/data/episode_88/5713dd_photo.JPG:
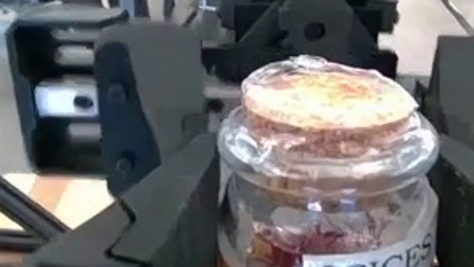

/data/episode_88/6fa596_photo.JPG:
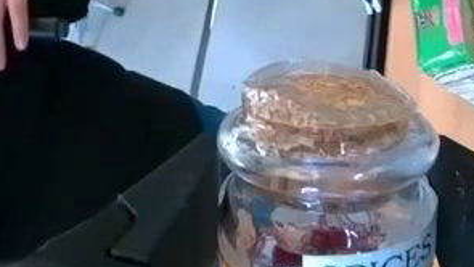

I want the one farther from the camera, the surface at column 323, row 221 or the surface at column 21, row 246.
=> the surface at column 21, row 246
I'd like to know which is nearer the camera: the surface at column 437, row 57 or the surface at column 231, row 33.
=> the surface at column 437, row 57
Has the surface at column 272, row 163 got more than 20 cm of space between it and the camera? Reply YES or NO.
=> NO
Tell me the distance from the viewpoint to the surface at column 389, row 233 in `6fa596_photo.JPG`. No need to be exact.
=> 8 cm
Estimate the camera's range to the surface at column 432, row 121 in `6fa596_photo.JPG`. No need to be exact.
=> 50 cm
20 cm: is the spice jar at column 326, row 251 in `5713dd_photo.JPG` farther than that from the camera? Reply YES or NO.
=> NO
